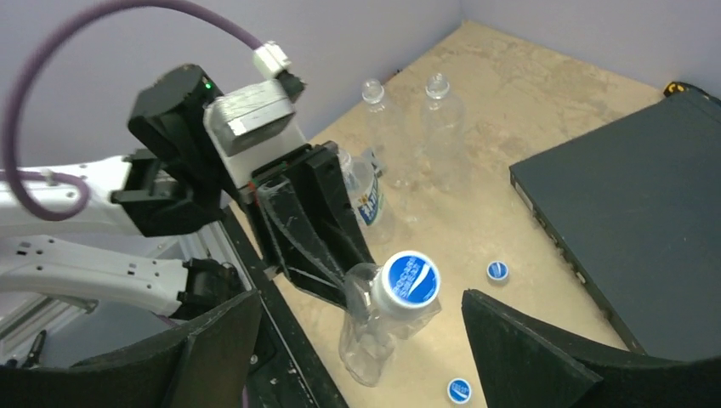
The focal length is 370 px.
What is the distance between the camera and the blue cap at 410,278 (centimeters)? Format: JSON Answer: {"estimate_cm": 18.1}
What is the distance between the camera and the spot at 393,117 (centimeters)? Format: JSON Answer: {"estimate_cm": 55.4}
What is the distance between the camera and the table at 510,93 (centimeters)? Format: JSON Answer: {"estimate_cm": 70.9}
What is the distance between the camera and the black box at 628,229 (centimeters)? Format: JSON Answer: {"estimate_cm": 46.3}
